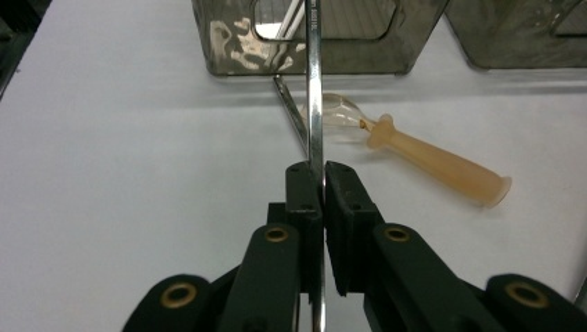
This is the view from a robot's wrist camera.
<question>When you look at this picture and think about how far things are from the camera, which would you say is nearer, the thin metal chopstick at (314, 104) or point (236, 256)?</question>
<answer>the thin metal chopstick at (314, 104)</answer>
<question>When you look at this picture and think about how far things are from the camera, which would you say is nearer, point (197, 217) or point (503, 91)?</question>
<answer>point (197, 217)</answer>
<question>When you look at this picture and think about how far things are from the camera, which would you say is nearer, the orange handle at (428, 162) or point (103, 75)?</question>
<answer>the orange handle at (428, 162)</answer>
<question>When you look at this picture and think about how far things are from the camera, which would you say is nearer, point (115, 271) or point (460, 145)?</question>
<answer>point (115, 271)</answer>
<question>How far into the scene is point (68, 215), counting from the camera in millimetres?</question>
<answer>155 millimetres</answer>
<question>How far do you reckon the orange handle at (428, 162) is from the thin metal chopstick at (314, 104) in millimetres?</question>
<answer>93 millimetres</answer>
<question>Length of the straight line joining point (460, 145) and point (236, 256) in millimetres?</question>
<answer>155 millimetres</answer>
<question>Work out how far point (503, 91) is from point (68, 215). Use millimetres.</question>
<answer>292 millimetres</answer>
